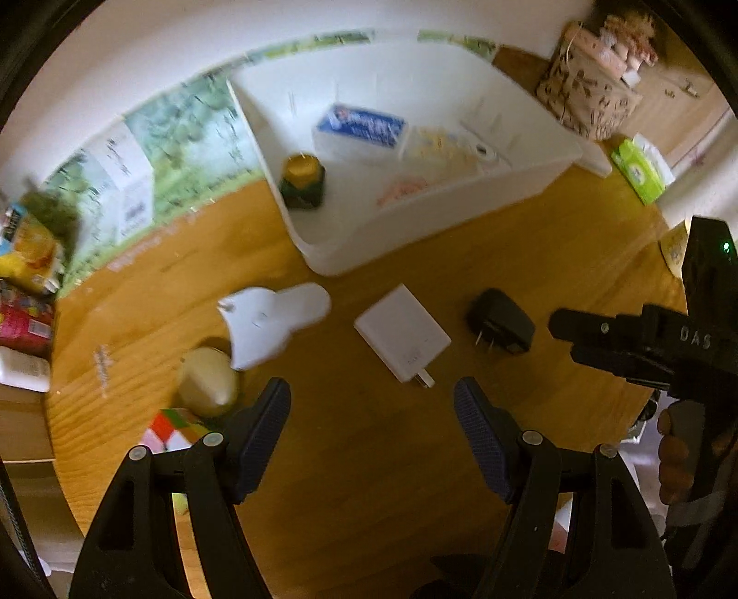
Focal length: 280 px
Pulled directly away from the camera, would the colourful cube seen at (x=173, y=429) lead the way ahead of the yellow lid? No
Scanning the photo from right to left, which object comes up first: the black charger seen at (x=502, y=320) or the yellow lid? The black charger
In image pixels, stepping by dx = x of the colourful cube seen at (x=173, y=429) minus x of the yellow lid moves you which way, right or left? Left
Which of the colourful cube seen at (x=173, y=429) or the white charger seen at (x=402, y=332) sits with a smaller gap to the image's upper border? The white charger
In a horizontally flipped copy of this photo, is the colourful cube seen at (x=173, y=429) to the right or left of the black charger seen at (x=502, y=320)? Right
